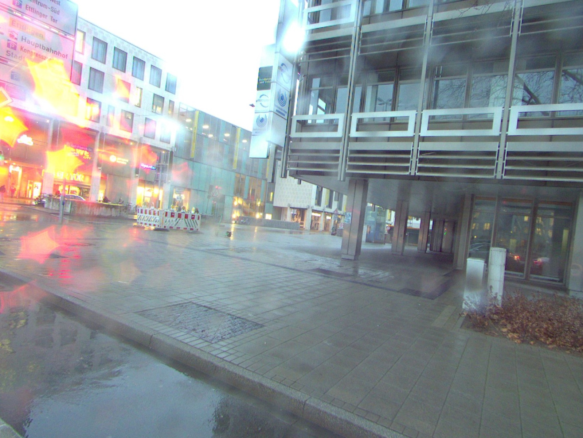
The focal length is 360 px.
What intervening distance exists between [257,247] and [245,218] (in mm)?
47293

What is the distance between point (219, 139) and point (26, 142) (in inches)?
1214

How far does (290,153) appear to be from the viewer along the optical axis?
46.2 ft

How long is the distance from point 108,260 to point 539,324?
8.97 metres

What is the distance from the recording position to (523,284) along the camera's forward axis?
11.8 metres

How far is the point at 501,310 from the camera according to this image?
20.6 ft

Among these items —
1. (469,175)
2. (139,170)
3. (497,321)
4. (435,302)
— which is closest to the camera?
(497,321)

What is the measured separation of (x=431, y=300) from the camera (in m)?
7.85

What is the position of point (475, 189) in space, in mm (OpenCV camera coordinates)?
(6774, -1044, 12967)

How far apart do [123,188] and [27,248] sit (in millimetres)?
46579

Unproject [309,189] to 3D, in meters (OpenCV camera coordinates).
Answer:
(3.92, -5.94, 75.33)

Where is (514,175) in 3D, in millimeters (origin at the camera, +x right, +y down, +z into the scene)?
(6499, -1208, 10217)

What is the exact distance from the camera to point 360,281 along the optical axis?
30.3 feet

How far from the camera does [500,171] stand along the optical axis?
1028cm

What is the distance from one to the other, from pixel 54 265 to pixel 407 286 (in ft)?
26.4

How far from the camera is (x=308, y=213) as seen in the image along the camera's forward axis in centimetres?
7503

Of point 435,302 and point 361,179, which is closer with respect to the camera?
point 435,302

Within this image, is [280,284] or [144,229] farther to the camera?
[144,229]

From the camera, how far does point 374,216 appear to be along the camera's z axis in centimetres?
4258

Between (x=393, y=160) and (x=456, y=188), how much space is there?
2.60 meters

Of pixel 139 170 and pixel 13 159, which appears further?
pixel 139 170

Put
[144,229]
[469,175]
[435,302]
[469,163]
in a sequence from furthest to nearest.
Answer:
1. [144,229]
2. [469,163]
3. [469,175]
4. [435,302]

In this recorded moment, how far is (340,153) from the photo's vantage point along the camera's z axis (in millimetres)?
14086
